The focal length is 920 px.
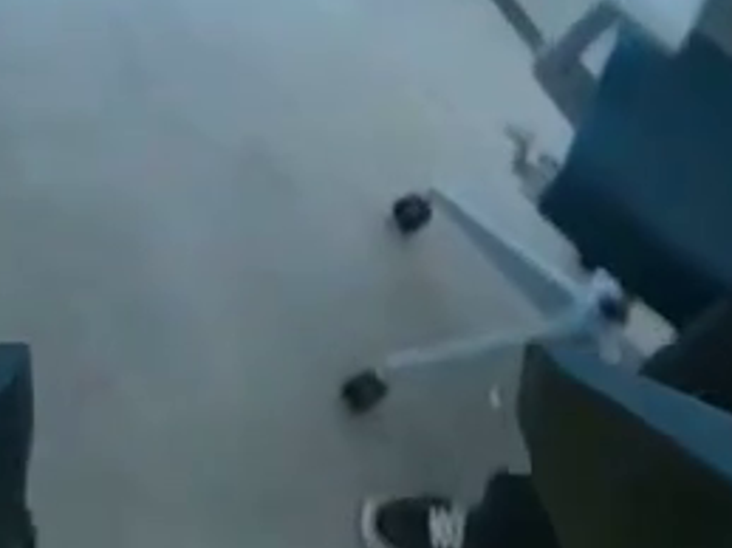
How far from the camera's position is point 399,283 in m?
1.522

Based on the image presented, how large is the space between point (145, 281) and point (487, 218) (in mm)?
661

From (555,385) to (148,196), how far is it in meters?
1.350

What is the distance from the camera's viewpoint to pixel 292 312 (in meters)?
1.393

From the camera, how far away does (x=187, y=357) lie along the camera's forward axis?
1271 millimetres

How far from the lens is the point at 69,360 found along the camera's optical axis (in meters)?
1.183

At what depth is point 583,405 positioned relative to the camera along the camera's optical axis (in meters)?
0.099

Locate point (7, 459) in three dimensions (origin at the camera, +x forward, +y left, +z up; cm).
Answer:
(9.1, 3.7, -1.9)

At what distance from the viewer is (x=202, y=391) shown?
124.9 cm

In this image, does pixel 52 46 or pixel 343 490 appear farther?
pixel 52 46

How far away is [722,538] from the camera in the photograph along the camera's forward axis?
80 mm

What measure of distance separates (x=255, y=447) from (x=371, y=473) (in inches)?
6.69

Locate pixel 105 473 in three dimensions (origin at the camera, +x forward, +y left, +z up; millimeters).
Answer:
(1122, 328, -250)

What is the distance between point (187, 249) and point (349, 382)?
12.23 inches

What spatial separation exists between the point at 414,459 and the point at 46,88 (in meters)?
0.816

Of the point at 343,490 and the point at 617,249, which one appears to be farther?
the point at 343,490

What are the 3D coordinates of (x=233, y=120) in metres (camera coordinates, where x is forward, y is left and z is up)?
(1.572, 0.235, 0.269)

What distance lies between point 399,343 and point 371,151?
400mm

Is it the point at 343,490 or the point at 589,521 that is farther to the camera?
the point at 343,490

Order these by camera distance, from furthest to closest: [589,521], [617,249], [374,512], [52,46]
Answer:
[52,46] > [374,512] > [617,249] > [589,521]

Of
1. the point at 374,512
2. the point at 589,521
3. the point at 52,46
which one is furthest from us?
the point at 52,46

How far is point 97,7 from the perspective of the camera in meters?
1.584

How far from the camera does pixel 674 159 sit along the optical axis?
108.6cm
